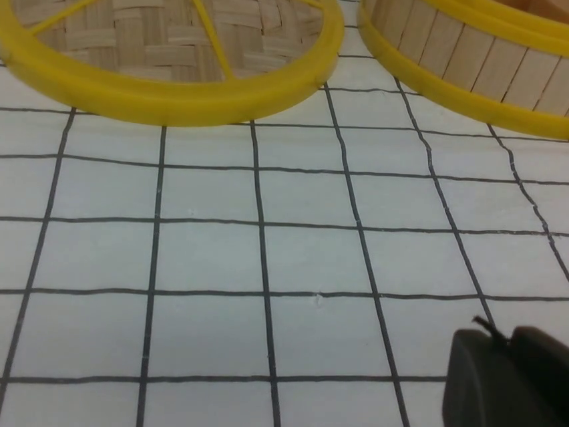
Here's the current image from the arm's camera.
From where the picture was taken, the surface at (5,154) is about 294 millimeters away.
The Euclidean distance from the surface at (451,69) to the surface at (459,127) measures 35 millimeters.
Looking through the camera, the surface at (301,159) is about 325 millimeters away.
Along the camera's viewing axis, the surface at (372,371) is 242 millimeters out.
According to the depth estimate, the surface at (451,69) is 366 millimeters from the camera.
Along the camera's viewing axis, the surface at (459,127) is 366 millimeters out.
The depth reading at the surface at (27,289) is 243 millimeters.
